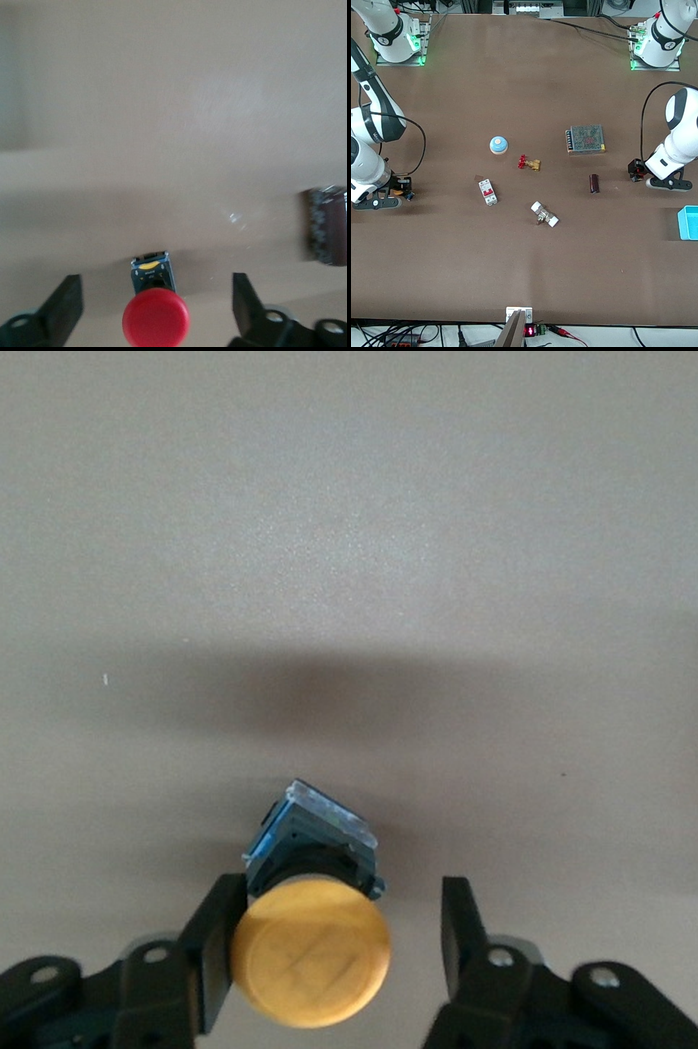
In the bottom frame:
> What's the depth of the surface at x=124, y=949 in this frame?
I'd say 8.6 inches.
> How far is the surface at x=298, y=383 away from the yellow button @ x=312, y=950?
7.0 inches or so.
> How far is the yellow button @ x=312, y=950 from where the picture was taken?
Close to 4.9 inches.
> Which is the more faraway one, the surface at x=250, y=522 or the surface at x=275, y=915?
It's the surface at x=250, y=522.
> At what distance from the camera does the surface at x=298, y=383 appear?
The surface at x=298, y=383 sits about 7.6 inches away.
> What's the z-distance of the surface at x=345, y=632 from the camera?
Close to 8.0 inches.
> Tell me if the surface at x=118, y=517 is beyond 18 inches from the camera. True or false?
false
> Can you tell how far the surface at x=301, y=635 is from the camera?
About 8.0 inches.
